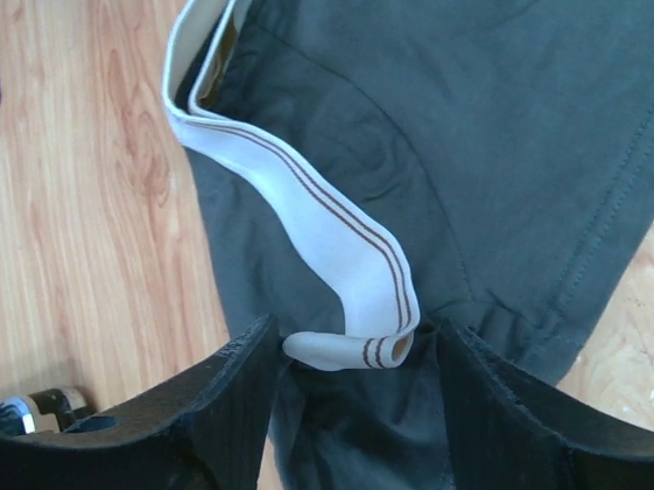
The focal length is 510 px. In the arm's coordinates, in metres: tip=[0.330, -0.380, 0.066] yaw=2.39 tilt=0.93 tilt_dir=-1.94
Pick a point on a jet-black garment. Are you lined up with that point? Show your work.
Jet-black garment: at (493, 107)
Spot straight below the gripper: (397, 317)
Gap right in the image ≈ 0.027 m
Gap up in the image ≈ 0.073 m
Image right, in the arm's axes = (cos(yaw), sin(yaw)) = (cos(2.39), sin(2.39)) = (-0.731, 0.683)
Image up, in the arm's axes = (-sin(yaw), cos(yaw)) = (-0.683, -0.731)
Move = gap right × image right + gap up × image up = 0.027 × (-0.731, 0.683) + 0.073 × (-0.683, -0.731) = (-0.070, -0.035) m
New position = tip + move = (0.330, -0.380) + (-0.070, -0.035) = (0.260, -0.415) m
Distance to move = √((-0.070)² + (-0.035)²) = 0.078 m
Lined up (within 0.02 m)? 0.078 ≥ 0.02, so no
